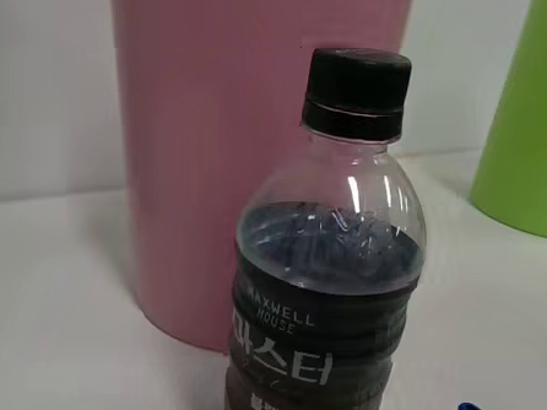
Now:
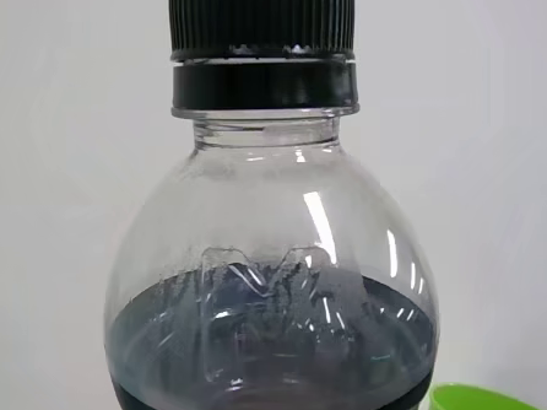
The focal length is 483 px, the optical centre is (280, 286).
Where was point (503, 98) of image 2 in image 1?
out of view
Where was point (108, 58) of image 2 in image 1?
out of view
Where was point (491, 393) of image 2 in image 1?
out of view
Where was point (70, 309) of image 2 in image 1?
out of view
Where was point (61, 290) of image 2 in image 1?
out of view
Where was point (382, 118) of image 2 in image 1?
out of view
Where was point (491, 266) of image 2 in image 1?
out of view
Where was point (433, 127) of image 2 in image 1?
out of view
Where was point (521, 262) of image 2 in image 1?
out of view
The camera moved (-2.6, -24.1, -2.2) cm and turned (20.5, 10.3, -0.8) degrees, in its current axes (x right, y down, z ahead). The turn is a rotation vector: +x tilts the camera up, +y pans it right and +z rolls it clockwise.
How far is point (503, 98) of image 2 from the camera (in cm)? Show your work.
Match in image 1: out of view, so can't triangulate
Depth ~ 68.8 cm
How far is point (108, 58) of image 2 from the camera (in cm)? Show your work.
Match in image 1: out of view, so can't triangulate
Depth ~ 37.1 cm
